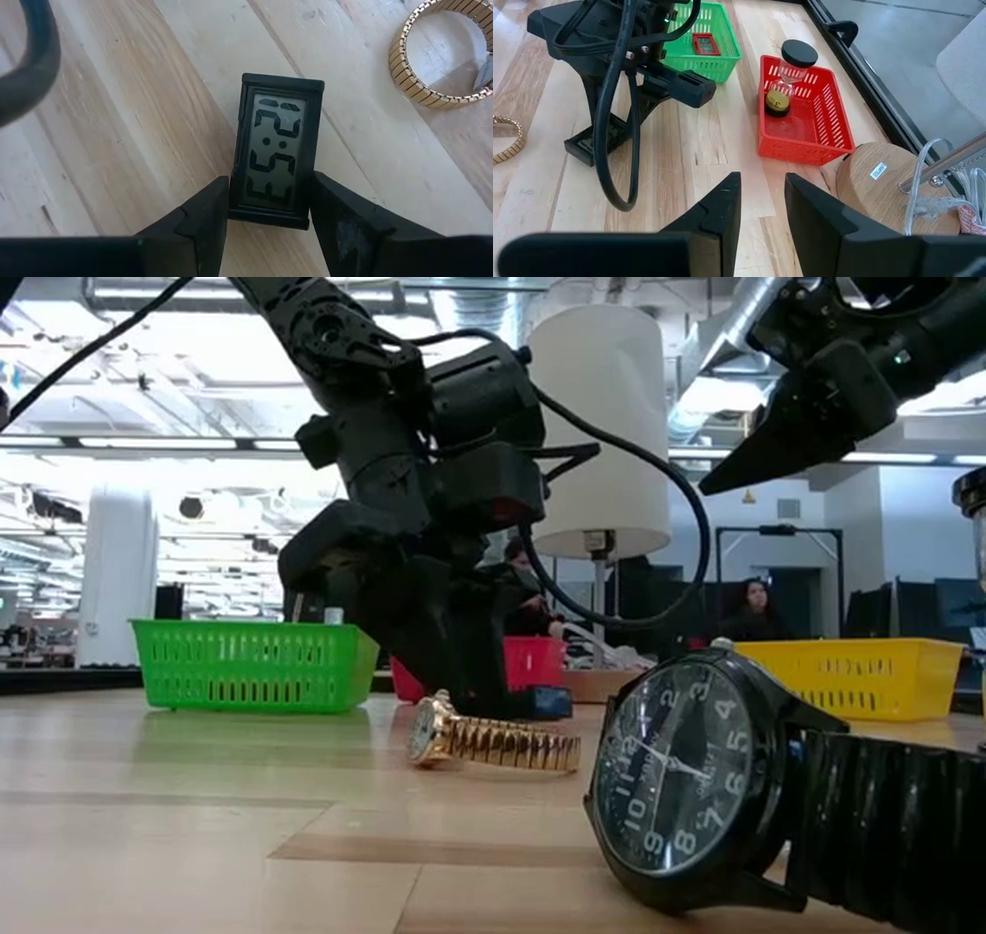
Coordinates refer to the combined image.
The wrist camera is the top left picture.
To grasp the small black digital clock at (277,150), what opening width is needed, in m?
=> 0.034 m
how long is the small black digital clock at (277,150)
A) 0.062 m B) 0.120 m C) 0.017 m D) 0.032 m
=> A
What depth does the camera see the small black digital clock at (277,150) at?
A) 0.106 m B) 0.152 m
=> A
